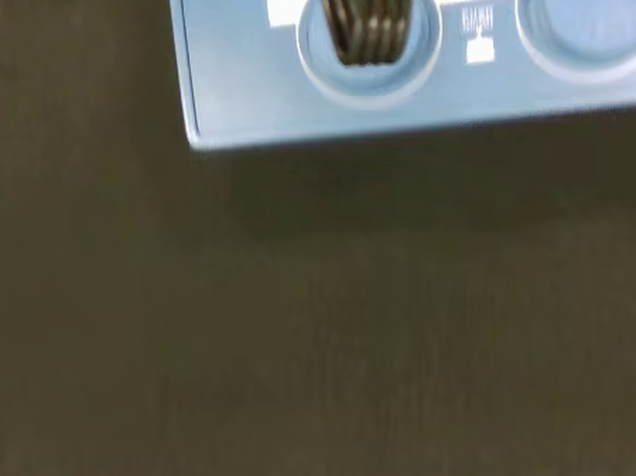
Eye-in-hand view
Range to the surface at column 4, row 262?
Around 11.5in.

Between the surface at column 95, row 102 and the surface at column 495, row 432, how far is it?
They're about 6.8in apart.

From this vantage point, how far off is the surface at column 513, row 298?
About 10.6in.

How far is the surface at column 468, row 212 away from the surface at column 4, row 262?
It's about 6.1in.

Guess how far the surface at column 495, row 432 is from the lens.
It's 10.2in away.

